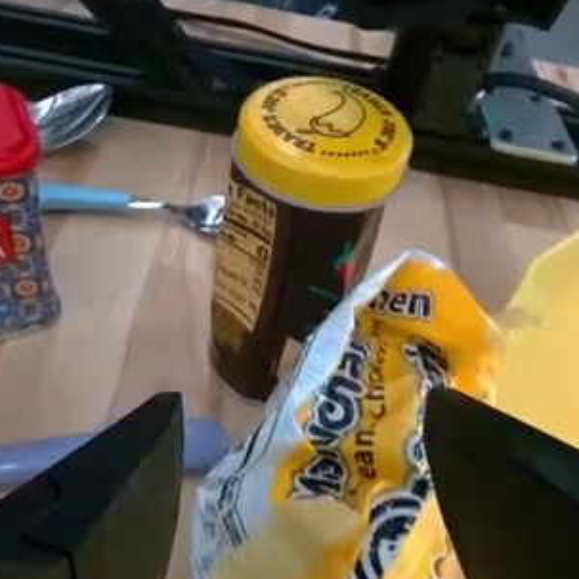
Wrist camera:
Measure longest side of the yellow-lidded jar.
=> 4.4 inches
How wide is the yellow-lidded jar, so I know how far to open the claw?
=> 1.8 inches
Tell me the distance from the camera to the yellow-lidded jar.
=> 6.8 inches
